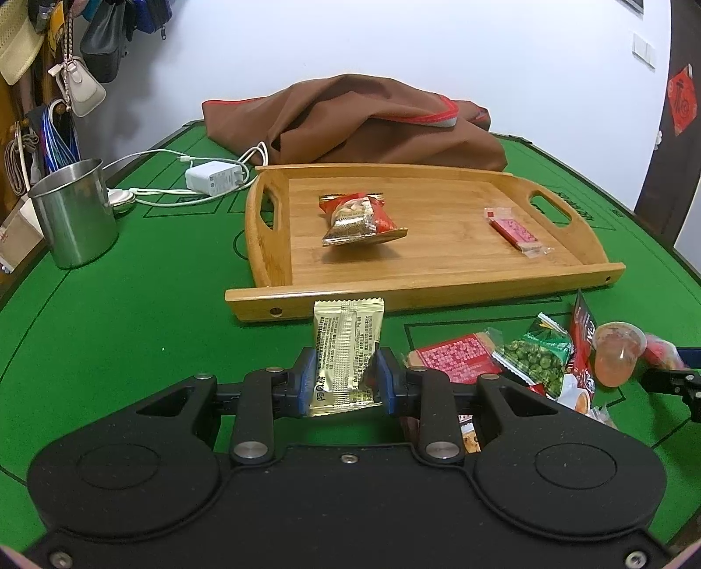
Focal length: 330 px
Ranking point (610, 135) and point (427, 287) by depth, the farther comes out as point (610, 135).
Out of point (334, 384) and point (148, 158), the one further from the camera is point (148, 158).
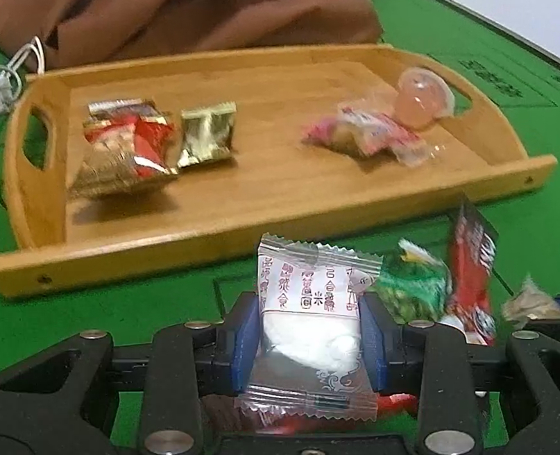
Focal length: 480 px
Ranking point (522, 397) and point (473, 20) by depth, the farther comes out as point (473, 20).
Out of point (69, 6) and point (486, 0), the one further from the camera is point (486, 0).
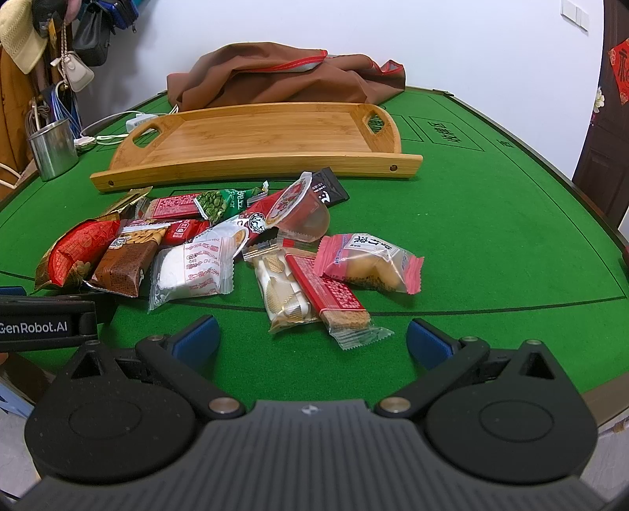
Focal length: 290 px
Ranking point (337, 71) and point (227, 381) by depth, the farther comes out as point (337, 71).
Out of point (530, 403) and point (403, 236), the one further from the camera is point (403, 236).
